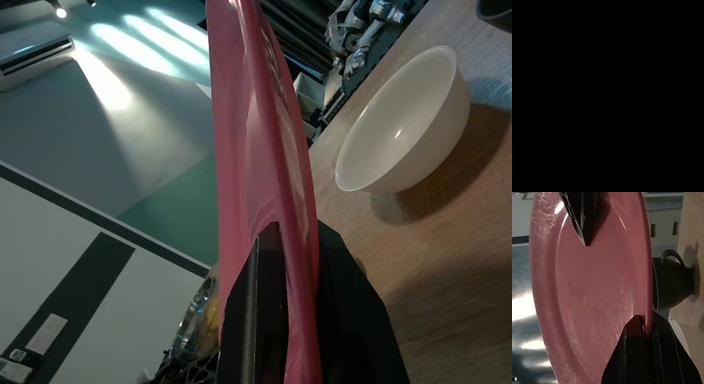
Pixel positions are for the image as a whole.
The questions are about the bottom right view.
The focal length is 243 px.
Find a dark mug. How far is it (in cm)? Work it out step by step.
Location: (672, 278)
Edge pixels: (674, 251), (675, 306)
Apparent size = √((675 - 674)² + (306 - 251)²) = 55 px
Physical size ≈ 8.5 cm
Distance = focal length · physical size / apparent size = 243 · 8.5 / 55 = 37.6 cm
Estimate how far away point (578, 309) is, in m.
0.19
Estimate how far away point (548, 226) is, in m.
0.21
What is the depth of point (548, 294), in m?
0.22
